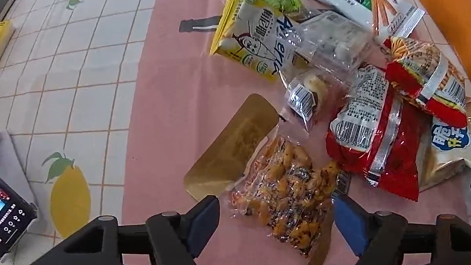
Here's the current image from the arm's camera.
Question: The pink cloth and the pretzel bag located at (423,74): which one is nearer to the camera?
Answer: The pretzel bag

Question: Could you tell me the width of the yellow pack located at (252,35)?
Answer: 6.5 cm

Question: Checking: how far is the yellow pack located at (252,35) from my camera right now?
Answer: 22.0 cm

